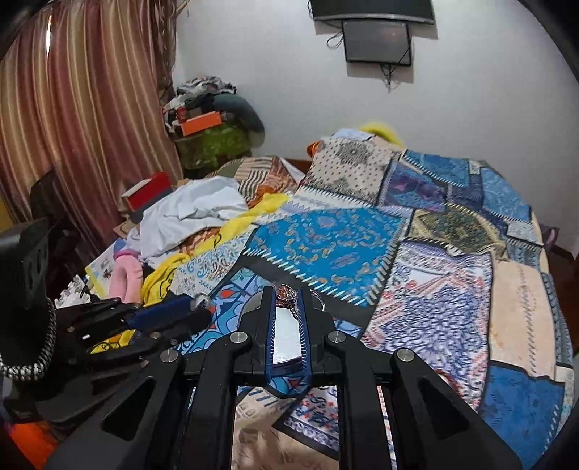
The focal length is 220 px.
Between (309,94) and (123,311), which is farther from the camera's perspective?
(309,94)

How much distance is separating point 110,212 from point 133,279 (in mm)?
1185

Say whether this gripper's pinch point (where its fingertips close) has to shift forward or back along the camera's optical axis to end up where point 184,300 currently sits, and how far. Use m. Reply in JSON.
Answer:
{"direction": "forward", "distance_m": 0.039}

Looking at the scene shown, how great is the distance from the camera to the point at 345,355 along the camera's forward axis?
69mm

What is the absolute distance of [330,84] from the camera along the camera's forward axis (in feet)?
3.87

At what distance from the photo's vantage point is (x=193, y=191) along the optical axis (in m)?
0.86

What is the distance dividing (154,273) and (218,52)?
1.82 metres

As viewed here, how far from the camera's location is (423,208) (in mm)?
423

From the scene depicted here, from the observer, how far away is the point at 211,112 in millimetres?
1291

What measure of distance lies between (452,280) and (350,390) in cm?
26.4

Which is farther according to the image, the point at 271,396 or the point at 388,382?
the point at 271,396

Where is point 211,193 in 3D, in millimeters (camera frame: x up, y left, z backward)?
(199, 304, -916)

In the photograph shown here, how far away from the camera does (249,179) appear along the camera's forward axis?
1066 mm

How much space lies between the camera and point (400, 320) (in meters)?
0.22

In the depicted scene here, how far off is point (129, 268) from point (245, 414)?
0.59m

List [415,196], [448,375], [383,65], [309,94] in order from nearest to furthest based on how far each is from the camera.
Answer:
1. [448,375]
2. [415,196]
3. [383,65]
4. [309,94]

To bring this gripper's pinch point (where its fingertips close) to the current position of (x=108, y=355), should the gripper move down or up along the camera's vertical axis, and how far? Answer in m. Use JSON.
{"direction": "down", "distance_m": 0.031}

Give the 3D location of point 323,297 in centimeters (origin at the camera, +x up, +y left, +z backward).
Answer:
(-7.6, -5.4, -28.4)

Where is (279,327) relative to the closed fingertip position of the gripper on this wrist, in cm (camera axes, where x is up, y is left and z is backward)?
(-6.0, 0.4, -10.3)

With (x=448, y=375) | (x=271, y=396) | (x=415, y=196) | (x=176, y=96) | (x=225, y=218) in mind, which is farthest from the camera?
(x=176, y=96)

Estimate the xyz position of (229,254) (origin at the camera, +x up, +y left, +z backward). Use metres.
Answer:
(-0.026, 0.089, -0.371)

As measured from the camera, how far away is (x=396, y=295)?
0.26 m

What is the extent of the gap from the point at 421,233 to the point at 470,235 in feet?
0.41

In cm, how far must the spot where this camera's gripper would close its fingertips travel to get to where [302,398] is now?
10.5

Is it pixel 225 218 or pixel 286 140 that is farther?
pixel 286 140

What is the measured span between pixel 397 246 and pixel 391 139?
4.042ft

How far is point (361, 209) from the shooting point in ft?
1.44
